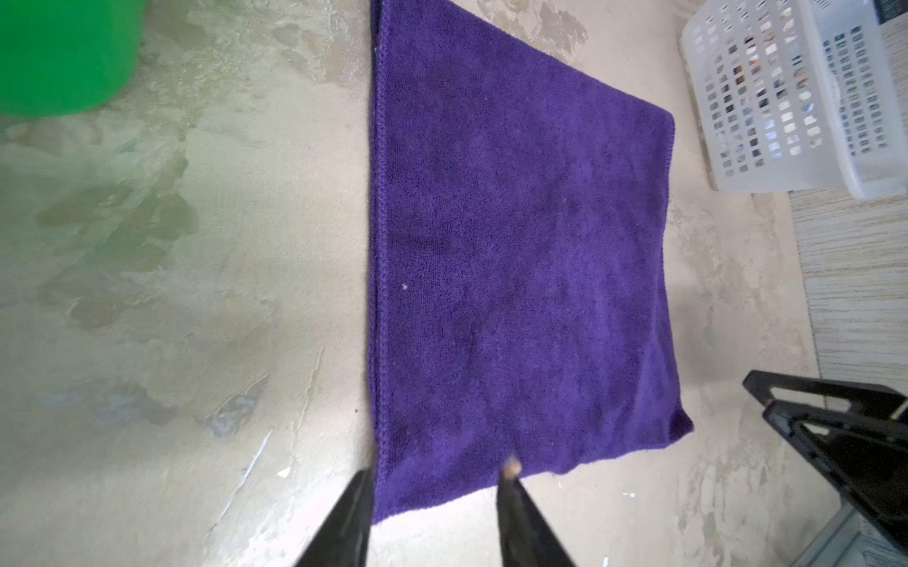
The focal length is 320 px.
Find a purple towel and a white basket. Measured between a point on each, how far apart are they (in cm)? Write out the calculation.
Purple towel: pixel (521, 355), depth ≈ 20.8 cm
White basket: pixel (786, 62), depth ≈ 29.2 cm
Gap in the image plane ≈ 35.3 cm
Depth gap = 29.2 - 20.8 = 8.4 cm
Straight-line distance = sqrt(gap in the image plane^2 + depth gap^2) = sqrt(35.3^2 + 8.4^2) = 36.3 cm
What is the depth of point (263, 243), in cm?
15.3
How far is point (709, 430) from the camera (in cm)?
31.3
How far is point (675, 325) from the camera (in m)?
0.308
